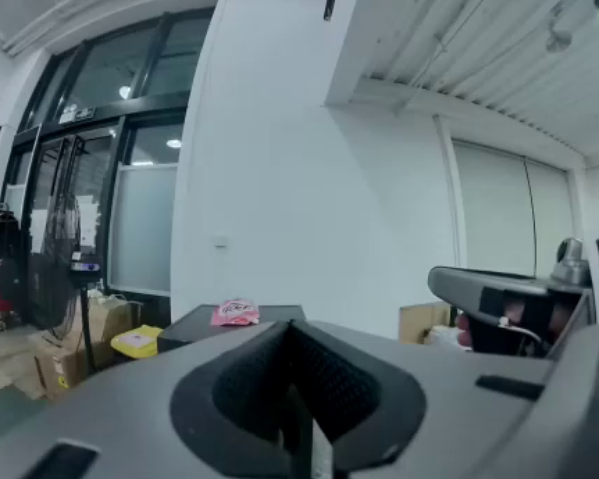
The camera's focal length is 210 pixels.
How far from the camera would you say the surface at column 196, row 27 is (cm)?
Estimated at 181.0cm.
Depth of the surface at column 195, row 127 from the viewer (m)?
Approximately 1.401m.
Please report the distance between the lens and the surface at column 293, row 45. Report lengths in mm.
It's roughly 1504mm from the lens.
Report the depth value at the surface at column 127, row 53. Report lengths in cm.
I'd say 166.4cm.
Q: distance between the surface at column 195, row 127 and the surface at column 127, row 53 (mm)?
It's about 2287mm.
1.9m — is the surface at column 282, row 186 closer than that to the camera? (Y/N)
Y
